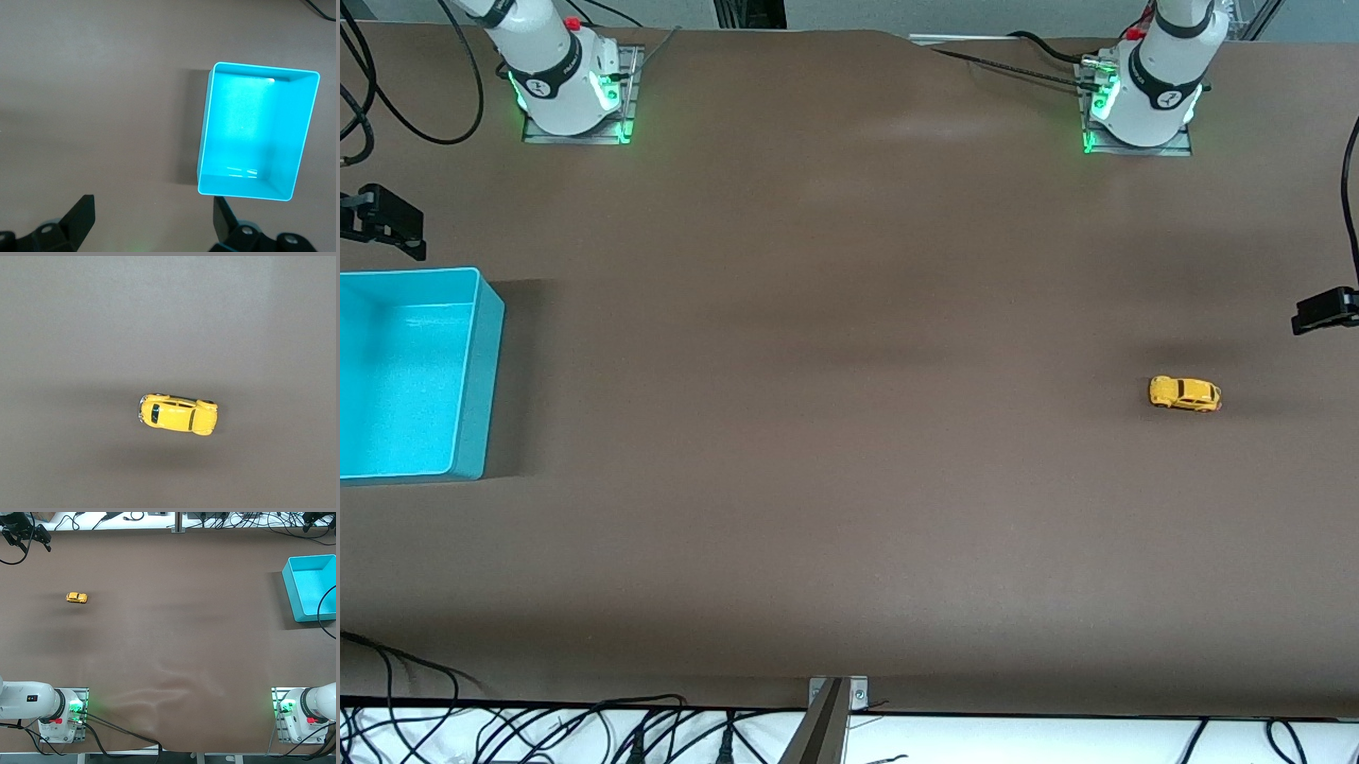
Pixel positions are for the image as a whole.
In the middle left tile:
distance camera the spot at pixel <48, 320> -> 45.3 centimetres.
How far into the scene is the car at <177, 415>, counting from the camera? -> 44.0 centimetres.
Can you estimate how far the spot at pixel <36, 338> is from the car at <177, 415>? -> 21.6 centimetres.
What's the camera's distance to the spot at pixel <201, 445>? -> 48.0 centimetres.
What's the length of the vector from the spot at pixel <48, 320> to the spot at pixel <88, 341>? -> 5.9 centimetres.
How far is the spot at pixel <138, 282> from the spot at pixel <19, 475>? -> 32.8 centimetres.
